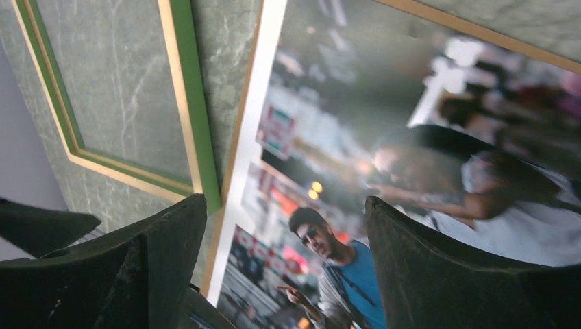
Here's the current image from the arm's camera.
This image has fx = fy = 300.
### How far away does the spot at pixel 7,166 sit from the point where this was shot?
57.5 centimeters

### Depth estimate for the spot at pixel 535,89, please.
14.1 centimeters

### How far does the spot at pixel 251,258 lie from the point of view of this shot?
31.7 centimeters

### Distance to the spot at pixel 14,70 exceeds distance to the spot at pixel 272,181 by how much?
27.5 centimeters

### How far off is the spot at pixel 508,59 from whoever took this picture?
14.3 centimeters

### what's the real distance the spot at pixel 303,306 to the spot at pixel 535,89
25.9 centimeters

### Compute the depth of the spot at pixel 303,306 in camera coordinates.
29.5 centimeters

